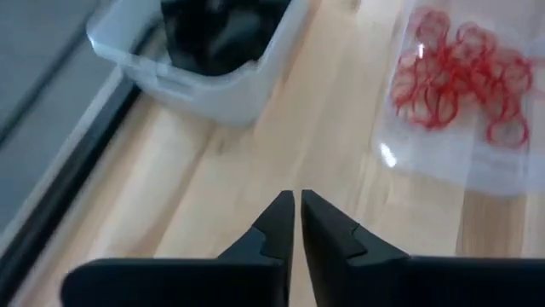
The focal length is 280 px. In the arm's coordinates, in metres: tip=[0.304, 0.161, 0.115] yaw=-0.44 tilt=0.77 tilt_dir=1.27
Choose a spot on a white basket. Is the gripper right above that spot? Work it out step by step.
White basket: at (227, 97)
Going straight down, the gripper lands at: (308, 240)
Gap right in the image ≈ -0.054 m
Gap up in the image ≈ 0.097 m
Image right, in the arm's axes = (cos(yaw), sin(yaw)) = (cos(-0.44), sin(-0.44)) = (0.905, -0.426)
Image up, in the arm's axes = (-sin(yaw), cos(yaw)) = (0.426, 0.905)
Move = gap right * image right + gap up * image up = -0.054 * (0.905, -0.426) + 0.097 * (0.426, 0.905) = (-0.008, 0.111) m
New position = tip + move = (0.304, 0.161) + (-0.008, 0.111) = (0.296, 0.272) m
Distance to move = sqrt((-0.008)^2 + 0.111^2) = 0.111 m
Lined up (within 0.02 m)? 0.111 >= 0.02, so no
